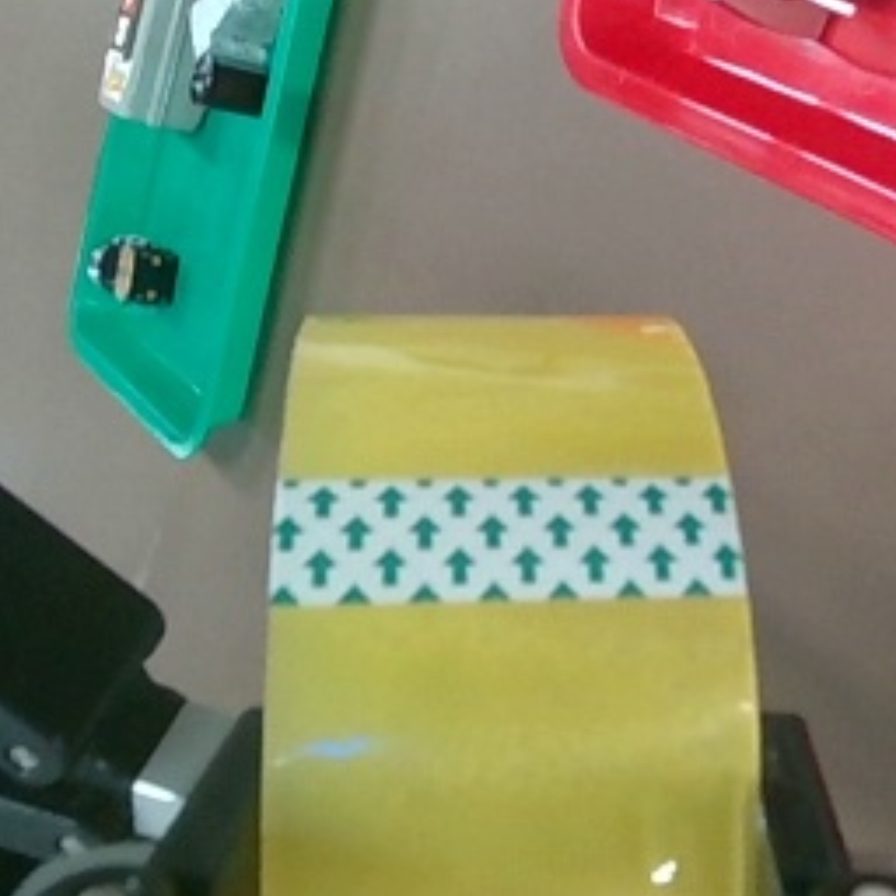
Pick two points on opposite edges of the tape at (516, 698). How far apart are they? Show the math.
Actual span ≈ 4.9 cm
Edges: (267, 722), (757, 722)
Span in the image = 757 - 267 = 490 px
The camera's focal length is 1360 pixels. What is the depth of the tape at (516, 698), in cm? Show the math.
Depth = focal length * actual span / span in the image = 1360 * 4.9 / 490 = 13.6 cm
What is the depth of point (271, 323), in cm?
75.0
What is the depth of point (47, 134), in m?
1.12
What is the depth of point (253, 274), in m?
0.74
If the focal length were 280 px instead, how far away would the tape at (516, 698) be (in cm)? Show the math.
Depth = focal length * actual span / span in the image = 280 * 4.9 / 490 = 2.8 cm
